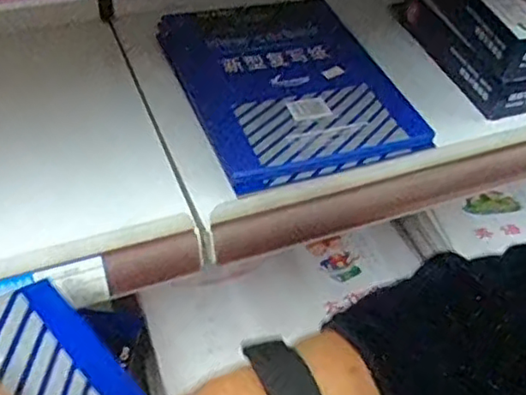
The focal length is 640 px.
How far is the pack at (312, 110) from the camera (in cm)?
61.8
